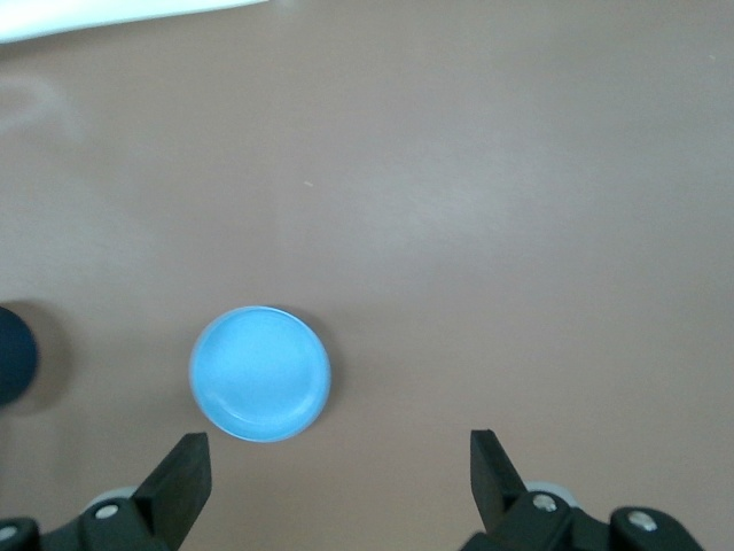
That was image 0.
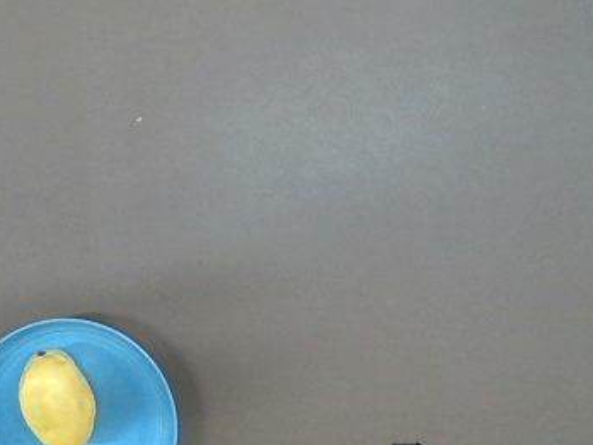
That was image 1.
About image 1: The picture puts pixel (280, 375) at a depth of 608 mm.
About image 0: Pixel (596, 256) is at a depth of 640 mm.
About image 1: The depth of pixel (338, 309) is 609 mm.
